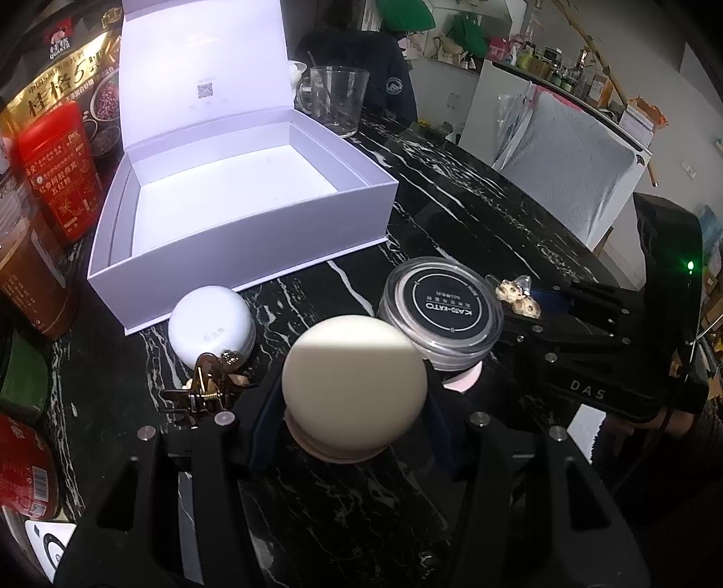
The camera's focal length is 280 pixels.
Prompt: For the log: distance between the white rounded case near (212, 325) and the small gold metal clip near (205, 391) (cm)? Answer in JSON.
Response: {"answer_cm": 3.6}

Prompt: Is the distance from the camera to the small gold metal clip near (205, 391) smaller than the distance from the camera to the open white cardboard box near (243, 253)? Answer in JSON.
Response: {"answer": true}

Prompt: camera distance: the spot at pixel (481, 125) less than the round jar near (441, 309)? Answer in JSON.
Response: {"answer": false}

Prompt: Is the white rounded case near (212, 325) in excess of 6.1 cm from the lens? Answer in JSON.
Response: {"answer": true}

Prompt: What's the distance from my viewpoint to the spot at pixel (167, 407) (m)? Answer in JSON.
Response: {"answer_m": 0.127}

